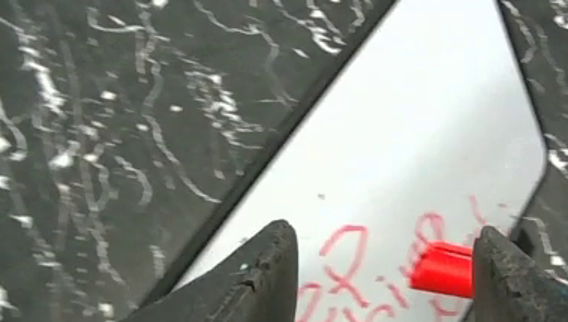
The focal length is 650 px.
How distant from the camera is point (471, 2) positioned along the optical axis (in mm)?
322

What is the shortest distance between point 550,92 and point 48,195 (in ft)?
1.229

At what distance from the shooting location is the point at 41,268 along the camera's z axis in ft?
1.445

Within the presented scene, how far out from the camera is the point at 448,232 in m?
0.361

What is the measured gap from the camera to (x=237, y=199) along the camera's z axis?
0.253 metres

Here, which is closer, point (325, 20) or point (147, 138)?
point (147, 138)

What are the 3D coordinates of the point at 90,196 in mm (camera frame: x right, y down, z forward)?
(-126, 24, 459)

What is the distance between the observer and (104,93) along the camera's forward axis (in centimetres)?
49.0

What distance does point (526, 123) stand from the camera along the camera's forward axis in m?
0.394

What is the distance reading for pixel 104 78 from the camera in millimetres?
495

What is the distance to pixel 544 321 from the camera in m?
0.082

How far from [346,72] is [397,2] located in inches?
1.68

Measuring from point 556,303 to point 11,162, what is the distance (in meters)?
0.439

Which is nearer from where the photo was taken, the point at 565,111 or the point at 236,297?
the point at 236,297

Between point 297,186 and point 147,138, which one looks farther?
point 147,138

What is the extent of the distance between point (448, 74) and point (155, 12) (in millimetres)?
274

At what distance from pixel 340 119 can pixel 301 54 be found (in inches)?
9.16

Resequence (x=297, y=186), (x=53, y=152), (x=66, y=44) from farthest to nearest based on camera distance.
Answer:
1. (x=66, y=44)
2. (x=53, y=152)
3. (x=297, y=186)

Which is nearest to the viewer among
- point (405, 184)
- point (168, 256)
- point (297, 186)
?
point (297, 186)

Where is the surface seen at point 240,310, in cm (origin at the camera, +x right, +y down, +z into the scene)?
(-0.6, 2.1, 9.3)

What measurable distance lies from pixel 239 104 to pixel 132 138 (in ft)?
0.254

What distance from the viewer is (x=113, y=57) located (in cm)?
50.2

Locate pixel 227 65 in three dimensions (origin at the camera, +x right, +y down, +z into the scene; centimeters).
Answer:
(-4.0, -7.2, 50.0)
